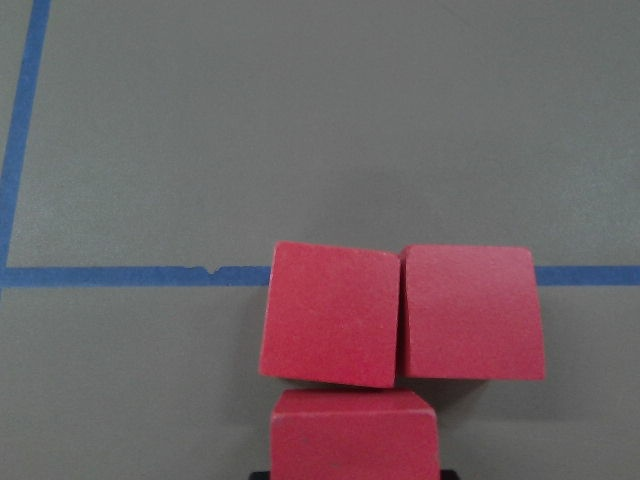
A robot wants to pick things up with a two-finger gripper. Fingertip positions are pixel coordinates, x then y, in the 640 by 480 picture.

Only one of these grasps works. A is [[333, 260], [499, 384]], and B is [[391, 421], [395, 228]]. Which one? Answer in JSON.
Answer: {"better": "B", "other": "too_narrow"}

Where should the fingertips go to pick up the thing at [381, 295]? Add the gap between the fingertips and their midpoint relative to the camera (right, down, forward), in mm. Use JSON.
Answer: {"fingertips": [[384, 236], [390, 411]], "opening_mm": 76, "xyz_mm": [30, 34, 205]}

